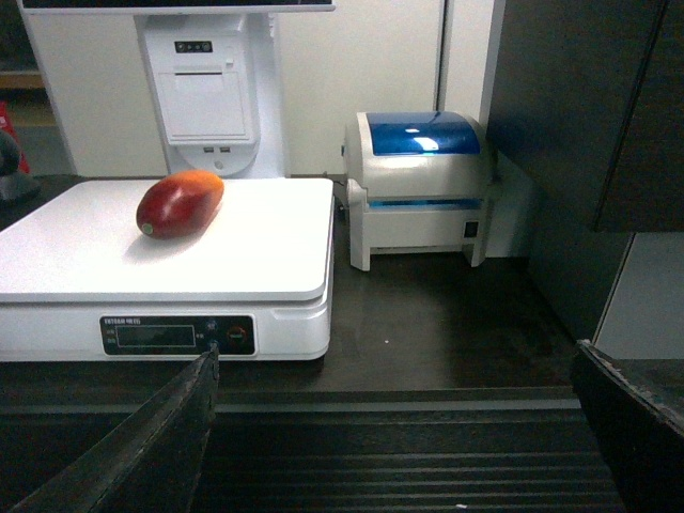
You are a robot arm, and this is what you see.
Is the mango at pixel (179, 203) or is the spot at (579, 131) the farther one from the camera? mango at pixel (179, 203)
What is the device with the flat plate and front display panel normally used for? Weighing goods.
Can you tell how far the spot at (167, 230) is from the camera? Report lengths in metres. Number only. 0.401
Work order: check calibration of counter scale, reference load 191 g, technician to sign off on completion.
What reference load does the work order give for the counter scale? The work order gives a reference load of 191 g.
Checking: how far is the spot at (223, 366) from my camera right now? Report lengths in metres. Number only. 0.397
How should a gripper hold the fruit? Gently, without squeezing or bruising it.
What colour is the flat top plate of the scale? The top plate of the scale is white.
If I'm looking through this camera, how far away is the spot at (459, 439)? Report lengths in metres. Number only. 0.408
